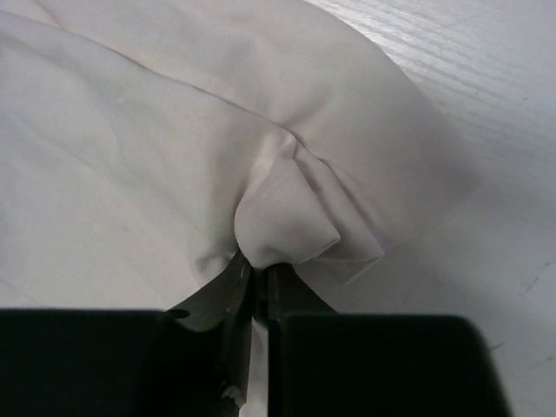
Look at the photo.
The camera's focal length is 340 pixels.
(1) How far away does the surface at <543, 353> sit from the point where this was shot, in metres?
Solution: In this image, the depth of the surface at <543, 353> is roughly 0.132 metres.
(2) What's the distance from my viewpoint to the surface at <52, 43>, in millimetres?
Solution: The range from the camera to the surface at <52, 43> is 147 millimetres.
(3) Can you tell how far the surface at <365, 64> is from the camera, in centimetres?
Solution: Measured from the camera, the surface at <365, 64> is 11.9 centimetres away.
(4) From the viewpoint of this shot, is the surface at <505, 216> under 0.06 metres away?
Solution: No
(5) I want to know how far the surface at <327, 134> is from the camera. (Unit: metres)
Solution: Seen from the camera, the surface at <327, 134> lies at a depth of 0.130 metres.
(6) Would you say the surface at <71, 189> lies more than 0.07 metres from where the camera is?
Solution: Yes
